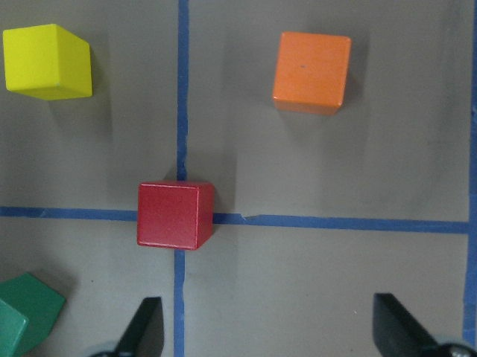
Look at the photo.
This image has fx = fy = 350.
Input: Please report the distance between the fingertips and the red block.
Output: 12.5 cm.
